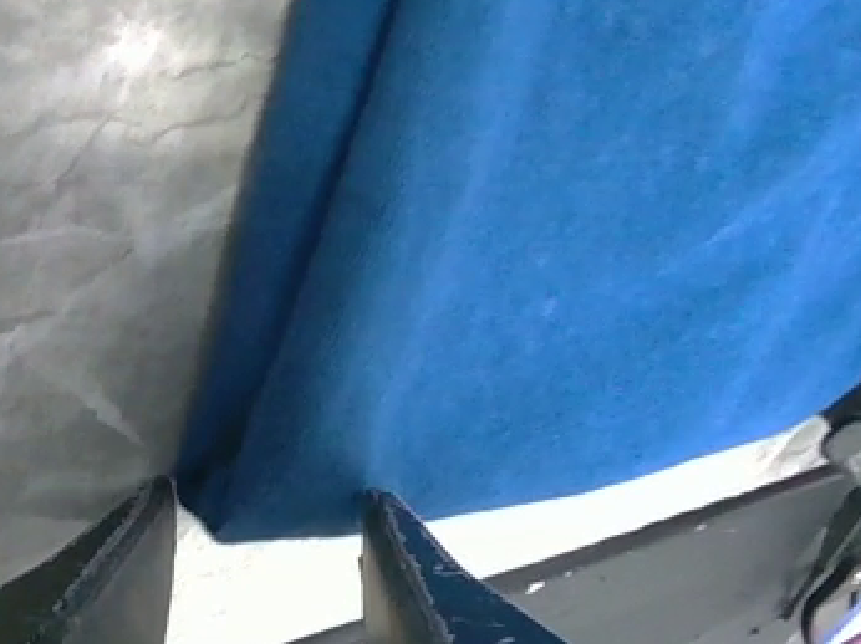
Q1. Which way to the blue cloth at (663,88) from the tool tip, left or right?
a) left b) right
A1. b)

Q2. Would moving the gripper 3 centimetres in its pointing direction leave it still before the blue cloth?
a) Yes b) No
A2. a)

